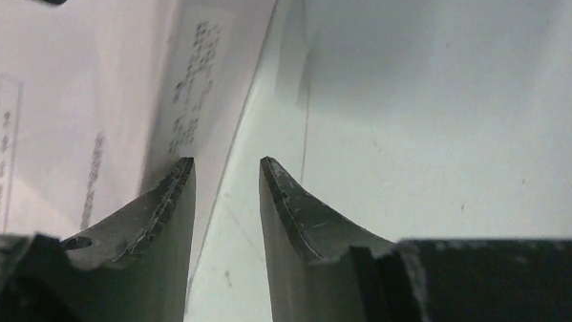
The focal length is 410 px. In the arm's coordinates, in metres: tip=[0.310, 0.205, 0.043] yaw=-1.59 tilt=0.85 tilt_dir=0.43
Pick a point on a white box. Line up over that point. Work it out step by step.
White box: at (14, 107)
Where the gripper would land: (258, 150)
Gap right in the image: about -0.069 m
Gap up in the image: about 0.021 m
Image right, in the arm's axes = (cos(yaw), sin(yaw)) = (cos(-1.59), sin(-1.59)) = (-0.019, -1.000)
Image up, in the arm's axes = (-sin(yaw), cos(yaw)) = (1.000, -0.019)
Move = gap right * image right + gap up * image up = -0.069 * (-0.019, -1.000) + 0.021 * (1.000, -0.019) = (0.022, 0.069) m
New position = tip + move = (0.310, 0.205) + (0.022, 0.069) = (0.332, 0.274) m
Distance to move = sqrt(0.022^2 + 0.069^2) = 0.072 m
Lined up before the move (within 0.02 m)? 0.072 >= 0.02, so no
